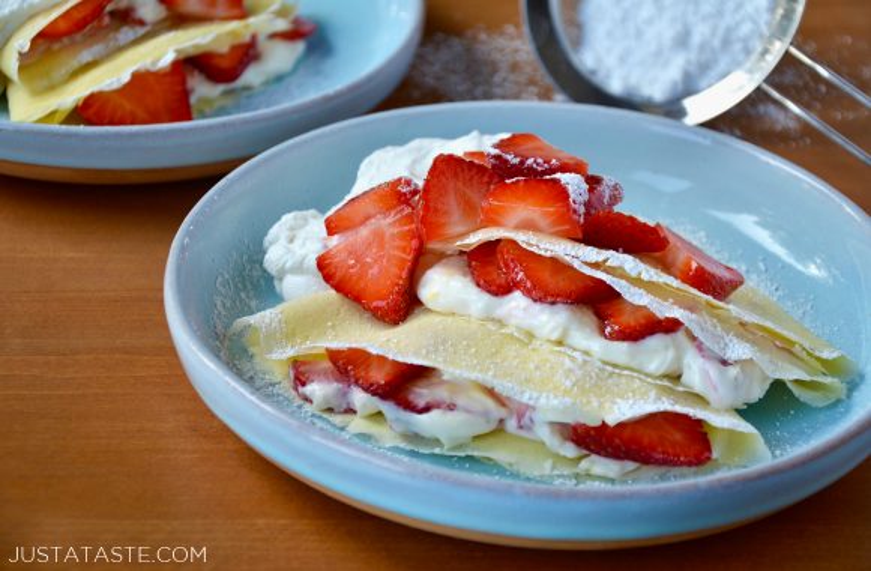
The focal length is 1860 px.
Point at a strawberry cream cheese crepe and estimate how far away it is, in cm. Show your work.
Position in the image: (524, 319)
Edges: (268, 260), (840, 386)
Apparent size = √((840 - 268)² + (386 - 260)²) = 586 px
True size ≈ 16.4 cm
Depth = focal length × true size / apparent size = 1860 × 16.4 / 586 = 52.1 cm
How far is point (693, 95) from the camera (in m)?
0.731
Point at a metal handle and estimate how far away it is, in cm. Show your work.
Position in the image: (814, 117)
Edges: (789, 47), (870, 164)
Apparent size = √((870 - 789)² + (164 - 47)²) = 142 px
True size ≈ 5.2 cm
Depth = focal length × true size / apparent size = 1860 × 5.2 / 142 = 68.1 cm
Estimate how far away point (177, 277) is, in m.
0.539
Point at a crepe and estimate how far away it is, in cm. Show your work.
Position in the image: (496, 373)
Edges: (235, 323), (766, 450)
Apparent size = √((766 - 235)² + (450 - 323)²) = 546 px
True size ≈ 14.9 cm
Depth = focal length × true size / apparent size = 1860 × 14.9 / 546 = 50.8 cm
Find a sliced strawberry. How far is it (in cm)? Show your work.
Position in the image: (649, 441)
Edges: (571, 438), (709, 442)
Apparent size = √((709 - 571)² + (442 - 438)²) = 138 px
True size ≈ 3.7 cm
Depth = focal length × true size / apparent size = 1860 × 3.7 / 138 = 49.9 cm
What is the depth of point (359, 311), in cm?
53.9
